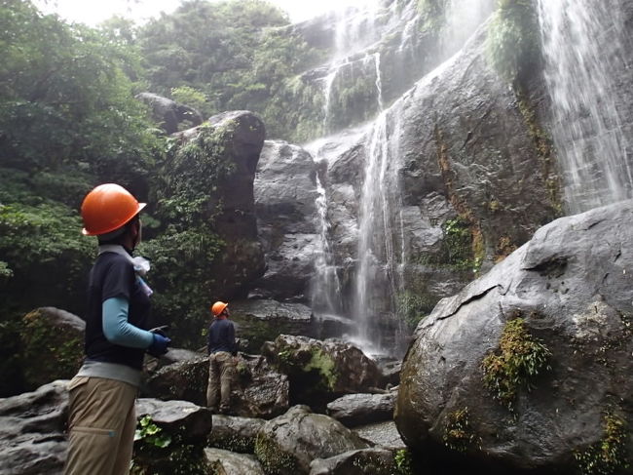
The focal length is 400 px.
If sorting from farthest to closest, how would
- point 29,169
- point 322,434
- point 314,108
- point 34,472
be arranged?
1. point 314,108
2. point 29,169
3. point 322,434
4. point 34,472

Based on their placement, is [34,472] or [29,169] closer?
[34,472]

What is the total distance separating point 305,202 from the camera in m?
15.0

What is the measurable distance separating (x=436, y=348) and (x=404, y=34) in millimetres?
18050

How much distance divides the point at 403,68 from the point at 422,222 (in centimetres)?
1013

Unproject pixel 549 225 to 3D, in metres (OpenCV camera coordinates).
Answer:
(2.50, -0.13, 4.32)

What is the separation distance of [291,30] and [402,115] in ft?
50.7

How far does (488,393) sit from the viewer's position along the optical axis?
357 centimetres

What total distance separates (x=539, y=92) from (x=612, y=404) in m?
8.68

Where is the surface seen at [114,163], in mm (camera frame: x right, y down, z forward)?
(-5808, -2127, 11562)

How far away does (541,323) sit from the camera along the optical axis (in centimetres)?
357

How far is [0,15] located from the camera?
27.6 feet

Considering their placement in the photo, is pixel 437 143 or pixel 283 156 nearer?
pixel 437 143

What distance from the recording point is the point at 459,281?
10.2m

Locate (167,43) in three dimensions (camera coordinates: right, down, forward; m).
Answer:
(-8.39, -10.95, 22.72)

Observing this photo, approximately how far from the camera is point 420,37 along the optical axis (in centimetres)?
1772

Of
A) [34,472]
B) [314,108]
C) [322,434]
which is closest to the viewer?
[34,472]

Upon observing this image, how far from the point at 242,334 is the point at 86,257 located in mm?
4290

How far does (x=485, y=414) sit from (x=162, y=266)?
970 cm

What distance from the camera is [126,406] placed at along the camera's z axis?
89.0 inches

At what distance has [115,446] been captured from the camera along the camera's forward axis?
2164 mm

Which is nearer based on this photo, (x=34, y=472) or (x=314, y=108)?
(x=34, y=472)

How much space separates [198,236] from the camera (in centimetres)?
1183
